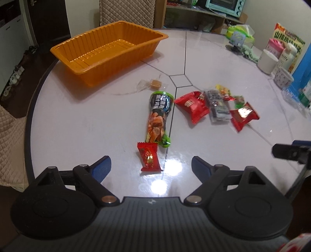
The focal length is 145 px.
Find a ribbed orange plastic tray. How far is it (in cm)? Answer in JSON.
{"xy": [108, 51], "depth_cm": 39.5}
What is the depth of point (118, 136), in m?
0.242
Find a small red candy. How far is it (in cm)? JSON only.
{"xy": [149, 157], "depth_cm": 20.4}
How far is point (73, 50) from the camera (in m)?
0.349
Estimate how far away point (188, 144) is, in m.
0.245
